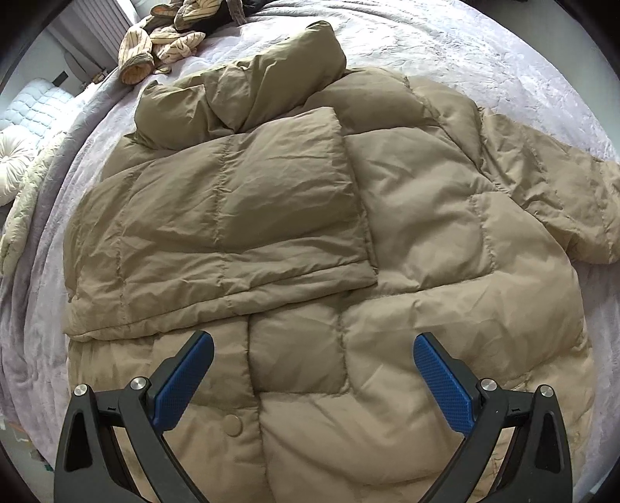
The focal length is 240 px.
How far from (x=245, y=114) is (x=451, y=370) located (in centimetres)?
31.9

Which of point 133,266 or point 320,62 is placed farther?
point 320,62

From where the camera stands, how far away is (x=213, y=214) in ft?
0.588

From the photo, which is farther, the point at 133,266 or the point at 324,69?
the point at 324,69

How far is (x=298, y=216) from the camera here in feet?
0.581

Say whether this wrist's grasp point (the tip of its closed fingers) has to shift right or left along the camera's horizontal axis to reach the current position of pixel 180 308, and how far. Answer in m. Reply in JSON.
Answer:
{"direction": "left", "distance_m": 0.102}

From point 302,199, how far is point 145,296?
6.01 inches

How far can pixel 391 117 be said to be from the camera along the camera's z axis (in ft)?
0.726

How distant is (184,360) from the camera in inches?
3.16

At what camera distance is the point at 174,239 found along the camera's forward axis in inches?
6.94

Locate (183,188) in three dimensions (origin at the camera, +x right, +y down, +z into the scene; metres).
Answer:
(-0.120, -0.068, 0.190)

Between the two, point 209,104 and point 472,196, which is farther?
point 209,104

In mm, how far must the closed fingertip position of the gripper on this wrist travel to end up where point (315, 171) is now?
113

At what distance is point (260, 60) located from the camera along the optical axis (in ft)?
0.741

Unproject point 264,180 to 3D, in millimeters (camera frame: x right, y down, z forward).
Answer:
(-38, -64, 179)

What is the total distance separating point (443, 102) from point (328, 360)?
0.311 metres

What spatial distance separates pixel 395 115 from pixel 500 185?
0.139 m

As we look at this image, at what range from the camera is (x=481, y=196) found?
18.0cm

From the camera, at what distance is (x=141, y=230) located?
0.181m

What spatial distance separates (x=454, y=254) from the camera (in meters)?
0.169

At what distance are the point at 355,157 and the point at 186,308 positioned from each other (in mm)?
201

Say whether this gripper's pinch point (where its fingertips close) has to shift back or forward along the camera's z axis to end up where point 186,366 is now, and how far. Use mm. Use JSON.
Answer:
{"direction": "back", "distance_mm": 52}

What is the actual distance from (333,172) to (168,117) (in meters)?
0.259

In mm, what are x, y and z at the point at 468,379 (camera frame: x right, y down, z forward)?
(57, 43, 66)

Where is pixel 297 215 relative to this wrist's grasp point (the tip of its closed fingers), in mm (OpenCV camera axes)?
(-11, -69, 46)
